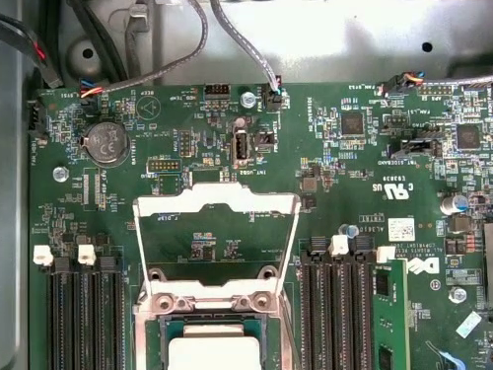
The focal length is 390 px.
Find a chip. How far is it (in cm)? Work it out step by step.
Location: (468, 133)
Edges: (468, 124), (468, 149)
Size in the image = 149 − 124 = 25 px
True size ≈ 1.2 cm
Distance from the camera = focal length × true size / size in the image = 390 × 1.2 / 25 = 18.7 cm
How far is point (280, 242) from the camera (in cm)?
19.3
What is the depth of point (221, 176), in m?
0.195
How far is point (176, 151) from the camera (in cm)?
19.6
